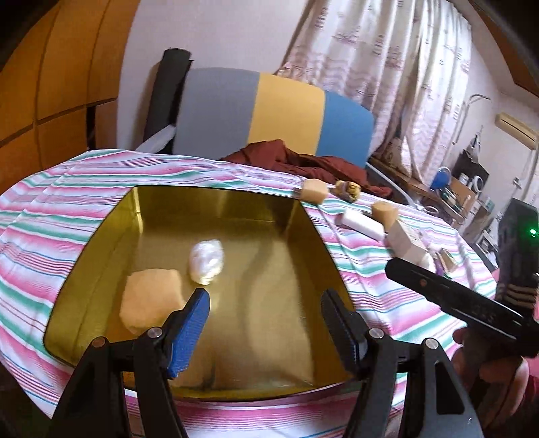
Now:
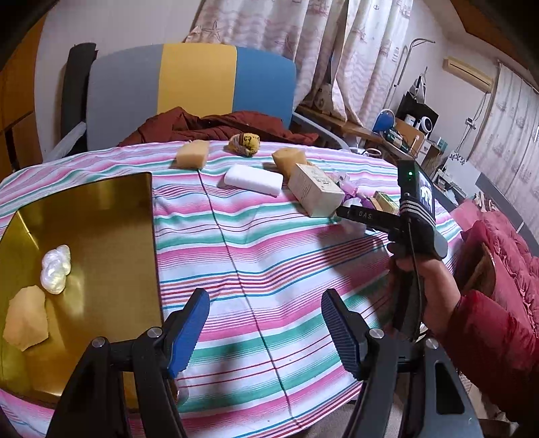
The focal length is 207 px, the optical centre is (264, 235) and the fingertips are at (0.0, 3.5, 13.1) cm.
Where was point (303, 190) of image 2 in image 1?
[398, 241]
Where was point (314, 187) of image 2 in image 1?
[407, 240]
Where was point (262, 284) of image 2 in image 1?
[379, 305]
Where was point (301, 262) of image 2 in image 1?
[401, 293]
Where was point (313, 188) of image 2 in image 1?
[406, 241]
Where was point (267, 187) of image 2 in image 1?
[374, 233]
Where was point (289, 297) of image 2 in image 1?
[397, 316]
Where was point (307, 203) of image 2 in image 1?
[399, 251]
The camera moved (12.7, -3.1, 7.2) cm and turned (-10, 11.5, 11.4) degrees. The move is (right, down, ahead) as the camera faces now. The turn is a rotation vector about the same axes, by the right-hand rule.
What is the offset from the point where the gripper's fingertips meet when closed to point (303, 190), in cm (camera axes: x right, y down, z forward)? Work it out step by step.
Match in image 1: (398, 241)
Lens distortion: too large to triangulate
Depth by eye ≈ 33.4 cm
Right of the camera ≈ 6.5 cm
Down from the camera ≈ -7.5 cm
From the fingertips = (right, down, depth) - fingertips = (6.5, -7.5, 33.4) - (0.0, 3.5, 13.1) = (6.5, -11.0, 20.3) cm
Is that point where the fingertips would close? no
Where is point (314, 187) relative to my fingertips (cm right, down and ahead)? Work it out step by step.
Match in image 1: (407, 240)
Lens distortion: too large to triangulate
Depth by eye ≈ 30.9 cm
Right of the camera ≈ 7.6 cm
Down from the camera ≈ -7.4 cm
From the fingertips = (right, down, depth) - fingertips = (7.6, -7.4, 30.9) - (0.0, 3.5, 13.1) = (7.6, -10.9, 17.8) cm
Is that point where the fingertips would close? no
